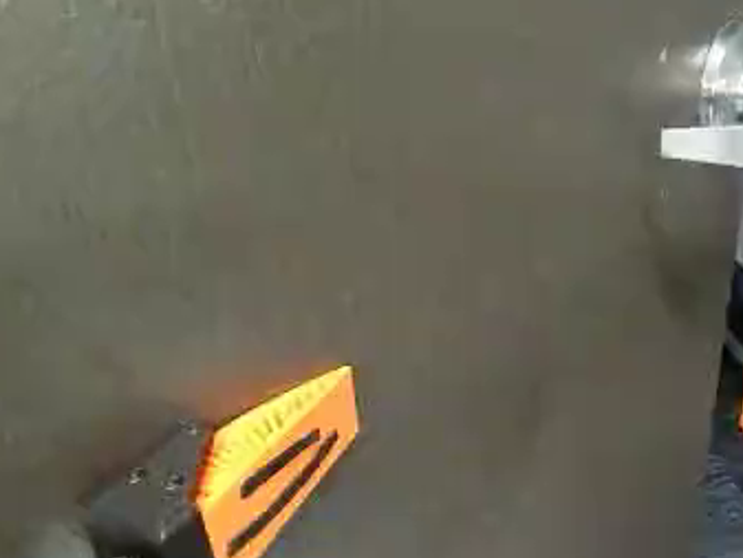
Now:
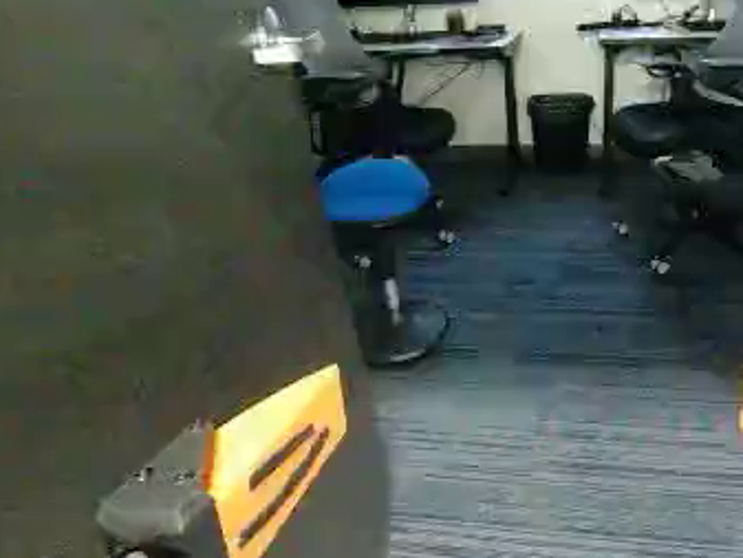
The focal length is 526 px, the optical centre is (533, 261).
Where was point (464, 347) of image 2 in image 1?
hidden
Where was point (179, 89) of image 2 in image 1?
out of view
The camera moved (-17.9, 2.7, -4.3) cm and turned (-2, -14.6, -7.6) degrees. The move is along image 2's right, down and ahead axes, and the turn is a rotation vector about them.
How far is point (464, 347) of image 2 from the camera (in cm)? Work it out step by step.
Same point in image 1: hidden, so can't triangulate
Depth ≈ 169.2 cm
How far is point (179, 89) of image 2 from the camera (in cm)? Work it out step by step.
Same point in image 1: out of view, so can't triangulate
Depth ≈ 52.6 cm
